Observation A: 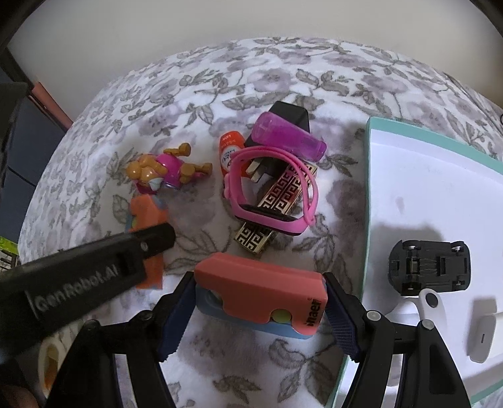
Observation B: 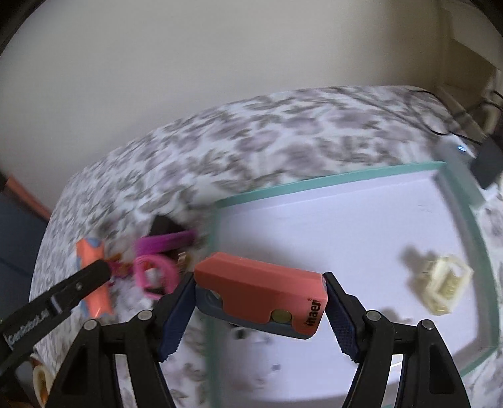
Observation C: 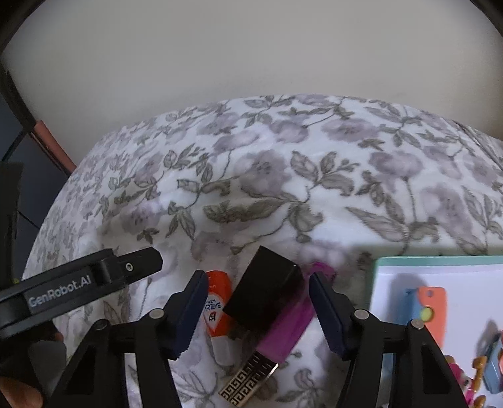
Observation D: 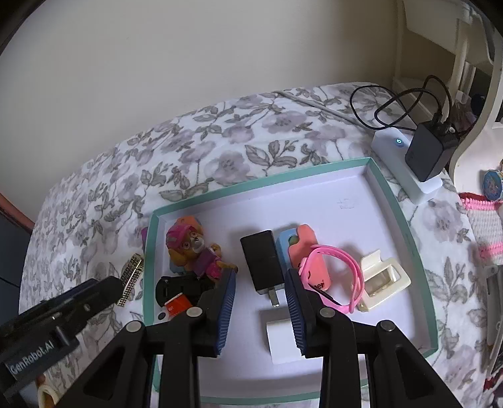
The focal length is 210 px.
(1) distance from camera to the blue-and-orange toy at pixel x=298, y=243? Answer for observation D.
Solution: 19.1 cm
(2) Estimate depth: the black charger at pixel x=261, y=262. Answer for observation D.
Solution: 17.2 cm
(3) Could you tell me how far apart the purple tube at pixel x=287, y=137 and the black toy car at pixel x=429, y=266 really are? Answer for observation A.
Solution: 12.3 cm
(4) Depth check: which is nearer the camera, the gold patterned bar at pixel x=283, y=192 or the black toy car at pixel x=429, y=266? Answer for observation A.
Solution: the black toy car
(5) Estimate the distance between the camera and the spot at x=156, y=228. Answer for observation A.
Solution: 12.1 cm
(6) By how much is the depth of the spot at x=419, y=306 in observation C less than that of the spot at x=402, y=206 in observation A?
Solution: 4.1 cm
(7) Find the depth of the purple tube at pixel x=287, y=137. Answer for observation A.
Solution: 12.1 cm
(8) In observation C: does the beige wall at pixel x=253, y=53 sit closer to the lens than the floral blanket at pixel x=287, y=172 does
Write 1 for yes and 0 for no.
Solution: 0
